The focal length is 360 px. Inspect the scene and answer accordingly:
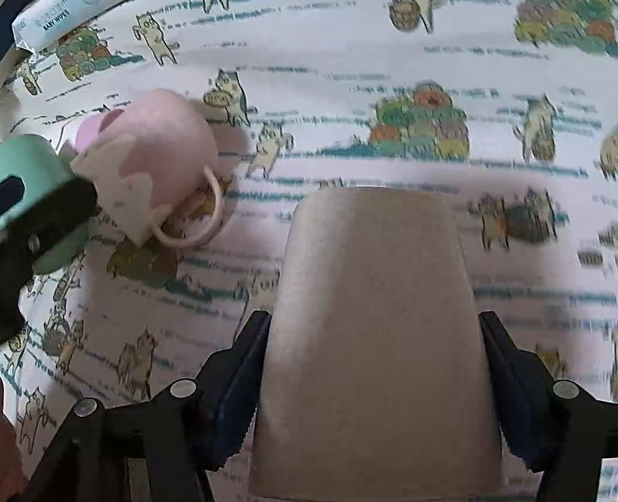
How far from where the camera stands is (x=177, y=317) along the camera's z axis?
0.21 meters

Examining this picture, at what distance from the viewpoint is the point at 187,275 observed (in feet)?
0.76

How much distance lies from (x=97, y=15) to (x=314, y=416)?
0.32 metres

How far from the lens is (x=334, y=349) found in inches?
3.46

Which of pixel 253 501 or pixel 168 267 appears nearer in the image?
pixel 253 501

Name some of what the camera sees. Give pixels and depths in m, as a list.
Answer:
- beige handleless cup [375, 332]: 0.089 m

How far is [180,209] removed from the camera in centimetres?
26.7

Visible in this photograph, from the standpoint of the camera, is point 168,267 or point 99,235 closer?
point 168,267

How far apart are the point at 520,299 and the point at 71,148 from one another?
1.219 ft

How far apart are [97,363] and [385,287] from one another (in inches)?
8.31

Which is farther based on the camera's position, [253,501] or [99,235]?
[99,235]

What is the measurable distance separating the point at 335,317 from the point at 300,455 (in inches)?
1.44

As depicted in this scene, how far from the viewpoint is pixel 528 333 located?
0.511ft

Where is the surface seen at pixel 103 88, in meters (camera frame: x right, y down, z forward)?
(-0.207, -0.147, 0.287)

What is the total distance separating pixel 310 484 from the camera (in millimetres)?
70

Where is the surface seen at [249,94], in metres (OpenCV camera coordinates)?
(-0.050, -0.118, 0.261)

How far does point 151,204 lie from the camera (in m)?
0.22

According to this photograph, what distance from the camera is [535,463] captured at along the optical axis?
2.31 inches
